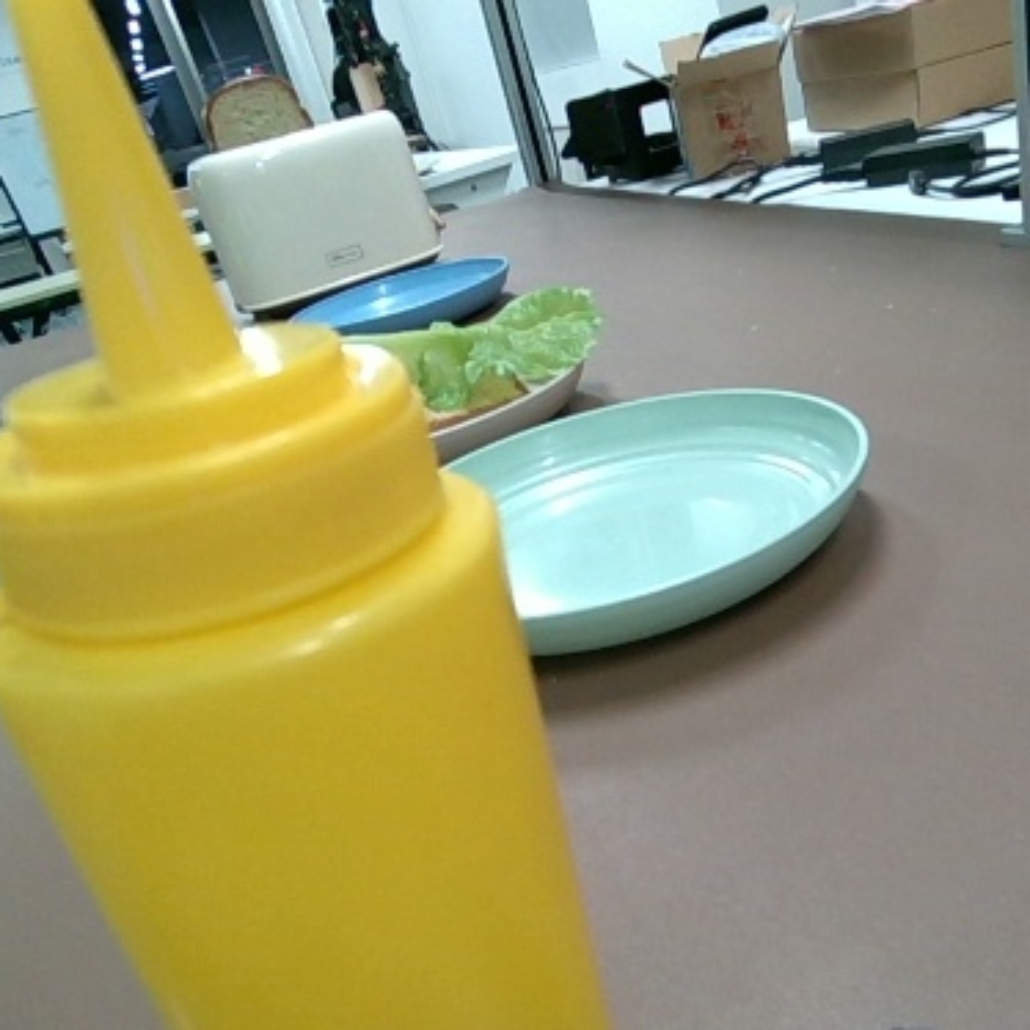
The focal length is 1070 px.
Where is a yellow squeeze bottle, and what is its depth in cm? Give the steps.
Pixel: (323, 830)
Edges: (15, 736), (514, 621)
Span in the image = √((514 − 15)² + (736 − 621)²) = 512 px
Physical span ≈ 4.0 cm
Distance = focal length × physical span / span in the image = 1070 × 4.0 / 512 = 8.4 cm
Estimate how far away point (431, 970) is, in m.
0.095
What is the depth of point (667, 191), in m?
1.262
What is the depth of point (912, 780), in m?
0.257
